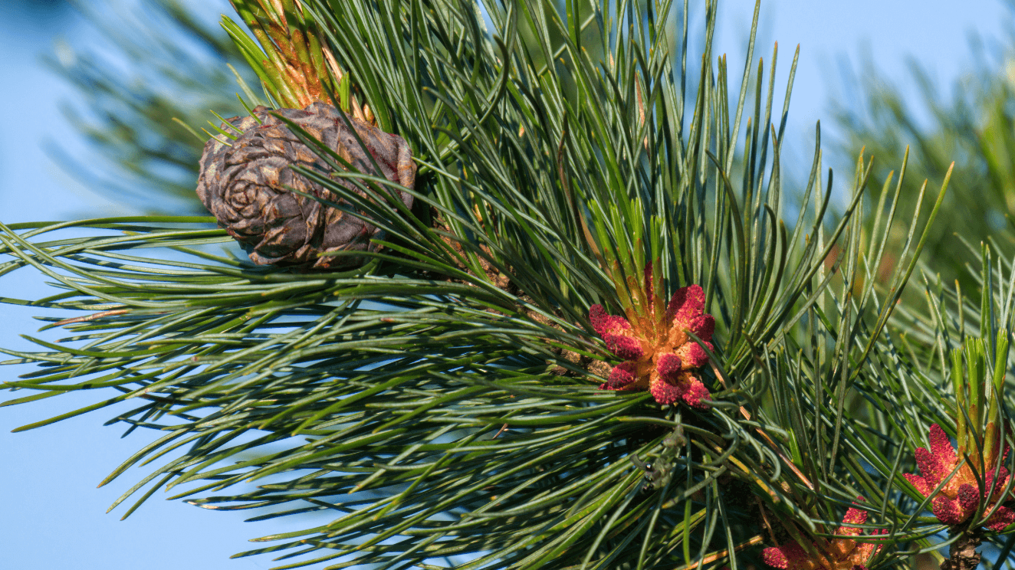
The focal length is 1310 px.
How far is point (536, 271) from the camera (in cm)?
40.8
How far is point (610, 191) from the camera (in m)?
0.397
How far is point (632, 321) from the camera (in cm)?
39.9
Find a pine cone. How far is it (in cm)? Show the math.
Position in the image: (287, 194)
Edge pixels: (202, 197), (413, 168)
Apparent size = sqrt((413 - 202)^2 + (197 - 168)^2) = 213 px
True size: about 6.2 cm
Distance from the camera = focal length * true size / apparent size = 1310 * 6.2 / 213 = 38.1 cm
